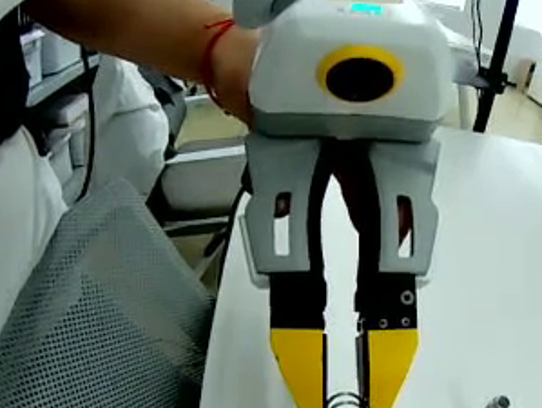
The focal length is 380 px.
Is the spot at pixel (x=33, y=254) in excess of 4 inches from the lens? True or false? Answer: True.
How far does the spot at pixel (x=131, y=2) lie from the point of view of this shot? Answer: 8.9 inches.
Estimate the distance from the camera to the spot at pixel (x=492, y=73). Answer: 32.5 inches.
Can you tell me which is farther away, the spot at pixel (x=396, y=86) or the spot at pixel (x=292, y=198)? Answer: The spot at pixel (x=292, y=198).
